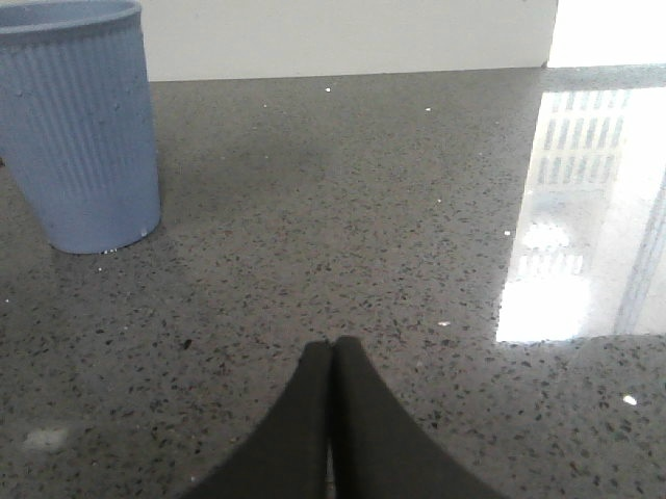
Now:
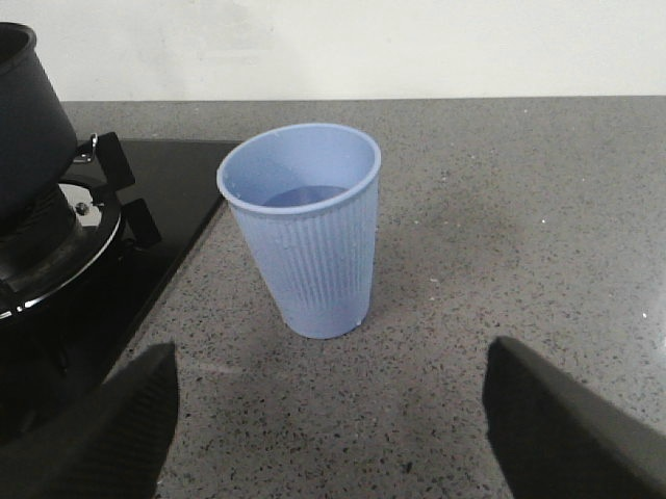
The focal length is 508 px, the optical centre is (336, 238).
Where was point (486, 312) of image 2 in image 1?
[289, 213]
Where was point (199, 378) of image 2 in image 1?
out of view
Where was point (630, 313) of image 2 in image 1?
[425, 200]
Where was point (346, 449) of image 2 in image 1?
[109, 341]
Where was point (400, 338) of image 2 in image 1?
[192, 242]
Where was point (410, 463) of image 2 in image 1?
[190, 340]
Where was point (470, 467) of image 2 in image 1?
[261, 332]
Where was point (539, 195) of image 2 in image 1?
[345, 133]
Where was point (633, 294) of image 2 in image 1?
[428, 188]
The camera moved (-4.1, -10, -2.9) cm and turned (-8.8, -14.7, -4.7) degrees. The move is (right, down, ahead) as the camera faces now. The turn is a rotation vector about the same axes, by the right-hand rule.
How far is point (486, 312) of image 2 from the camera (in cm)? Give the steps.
In image 1: (289, 213)
Lens distortion: small
With the camera's turn undone = (289, 213) rotated by (8.8, 14.7, 4.7) degrees = (426, 134)
Shift in y = 134 - 312 = -178 px
Pixels from centre = 134 - 238 = -104 px
Depth = (focal length * move down - pixels from centre * move ahead) / shift = (508 * (-10) - (-104) * (-2.9)) / (-178) = (-5080 - 301.6) / (-178) = -5381.6 / (-178) = 30.2 cm
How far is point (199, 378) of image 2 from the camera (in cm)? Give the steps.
In image 1: out of view, so can't triangulate
Depth by eye ≈ 29.0 cm
